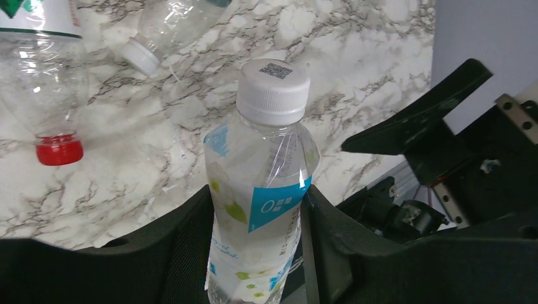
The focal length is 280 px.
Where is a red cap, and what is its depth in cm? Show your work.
Location: (58, 149)
Opposite edges: (58, 135), (61, 164)
Size in pixels = sqrt((61 - 58)**2 + (164 - 135)**2) = 29 px
Real size ~ 2.5 cm
Distance = focal length * real size / size in pixels = 280 * 2.5 / 29 = 24.1 cm
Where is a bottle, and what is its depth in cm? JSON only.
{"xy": [260, 150], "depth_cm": 11.6}
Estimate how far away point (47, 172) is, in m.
0.26
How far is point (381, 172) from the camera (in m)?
0.60
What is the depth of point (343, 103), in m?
0.48
